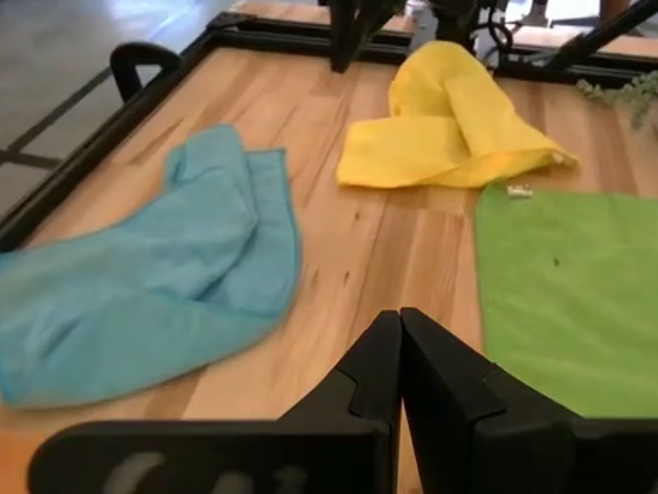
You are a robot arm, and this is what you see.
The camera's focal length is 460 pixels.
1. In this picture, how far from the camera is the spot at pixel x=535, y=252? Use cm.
Somewhere near 41.5 cm.
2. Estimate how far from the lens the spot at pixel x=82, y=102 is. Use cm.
Close to 224.7 cm.
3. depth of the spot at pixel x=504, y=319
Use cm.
36.7 cm, roughly.
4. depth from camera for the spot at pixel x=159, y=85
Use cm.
About 61.4 cm.
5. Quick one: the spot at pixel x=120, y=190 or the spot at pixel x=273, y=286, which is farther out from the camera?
That's the spot at pixel x=120, y=190.
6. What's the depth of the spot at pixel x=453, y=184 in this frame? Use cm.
Approximately 47.9 cm.
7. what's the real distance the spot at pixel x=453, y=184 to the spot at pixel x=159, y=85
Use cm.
Roughly 40.7 cm in a straight line.
